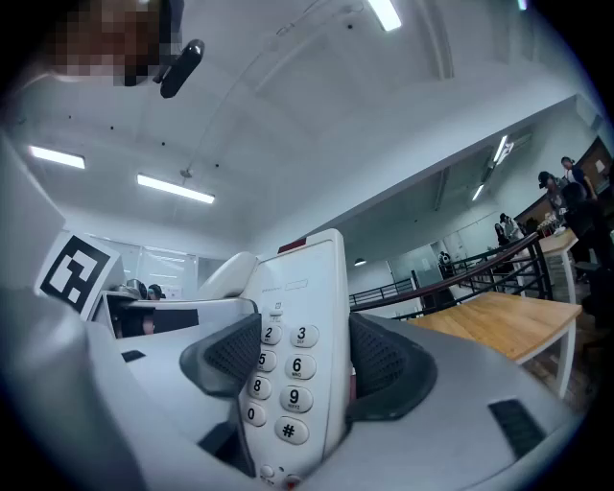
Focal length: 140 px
- Estimate how far from the lens the surface at column 436, row 194 is. Answer in m. Round it.
- Around 4.0 meters
- Looking at this photo, what's the depth of the surface at column 239, row 209 (m)? Round it.
- Around 3.5 meters
- Estimate the camera's range to the surface at column 255, row 175. Answer in m. Round it.
- Around 2.8 meters
- Which object lies further away from the lens, the surface at column 173, row 209 or the surface at column 412, row 160?
- The surface at column 173, row 209
- Is the surface at column 433, row 271 more than 8 meters from where the picture was taken?
- Nope
- how far away is the surface at column 261, row 210 from the surface at column 433, row 271
Answer in m. Round it.
- Around 7.4 meters
